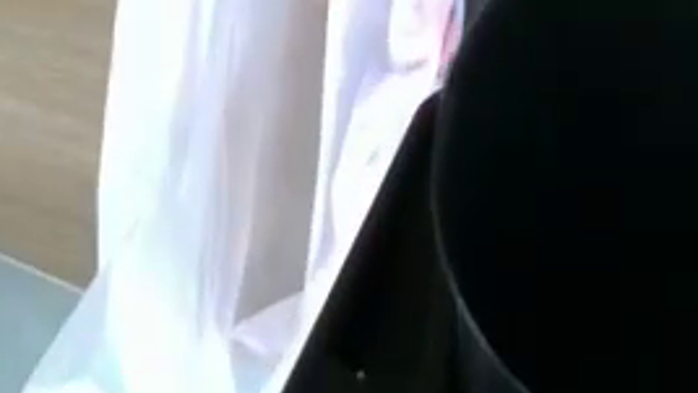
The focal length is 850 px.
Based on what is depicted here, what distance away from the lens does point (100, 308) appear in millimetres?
333

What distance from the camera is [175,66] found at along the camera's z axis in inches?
14.02

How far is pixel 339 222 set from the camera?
306mm

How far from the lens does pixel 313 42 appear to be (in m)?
0.39

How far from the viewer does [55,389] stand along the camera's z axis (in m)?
0.32

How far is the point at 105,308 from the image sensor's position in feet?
1.09

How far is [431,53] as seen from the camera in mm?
278

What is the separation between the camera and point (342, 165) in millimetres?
301

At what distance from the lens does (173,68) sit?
1.168 feet
